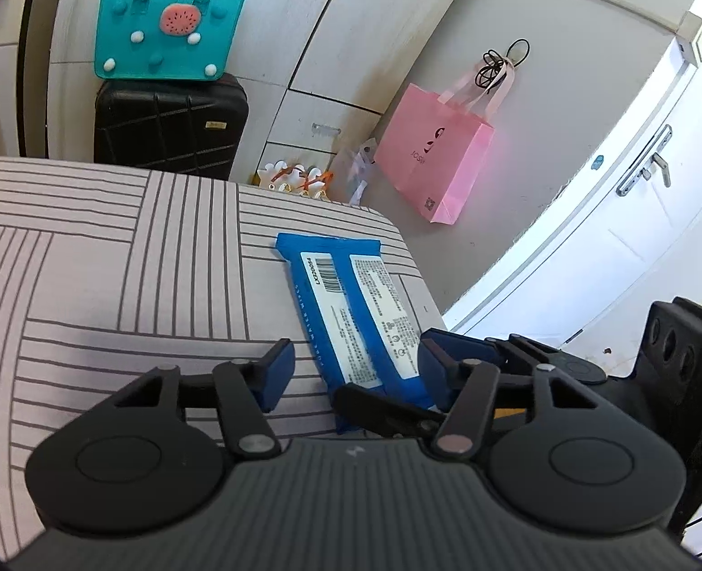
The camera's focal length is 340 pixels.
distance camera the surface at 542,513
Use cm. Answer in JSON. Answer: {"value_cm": 3.8}
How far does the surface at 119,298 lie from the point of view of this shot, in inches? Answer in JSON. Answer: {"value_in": 5.8}
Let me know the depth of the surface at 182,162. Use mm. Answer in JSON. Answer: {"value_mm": 649}
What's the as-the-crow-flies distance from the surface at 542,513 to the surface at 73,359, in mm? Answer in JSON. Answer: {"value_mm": 177}
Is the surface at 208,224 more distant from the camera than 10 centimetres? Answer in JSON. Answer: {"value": true}
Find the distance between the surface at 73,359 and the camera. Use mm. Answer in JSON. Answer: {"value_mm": 115}
